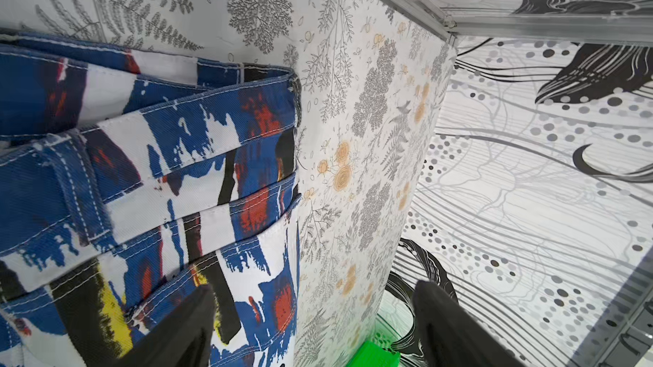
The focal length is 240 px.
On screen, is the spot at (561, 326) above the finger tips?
No.
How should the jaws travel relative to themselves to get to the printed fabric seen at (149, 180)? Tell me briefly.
Estimate: 96 millimetres to the left, 11 millimetres up and 59 millimetres forward.
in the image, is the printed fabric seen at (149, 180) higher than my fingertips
Yes.
